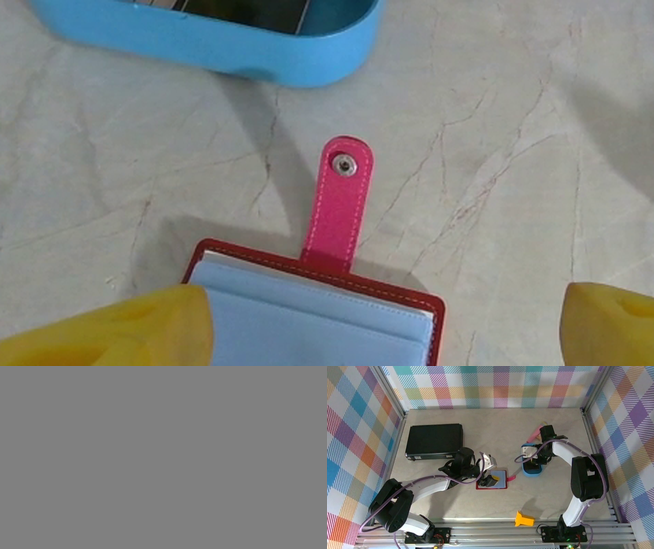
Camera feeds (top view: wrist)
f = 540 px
remaining end effector advance to the open card holder at x=313, y=343 ... 7.3 cm
gripper lateral delta to the open card holder at x=313, y=343 ... 2.5 cm to the left
Aim at the open card holder at x=313, y=343 image vertical direction ... down
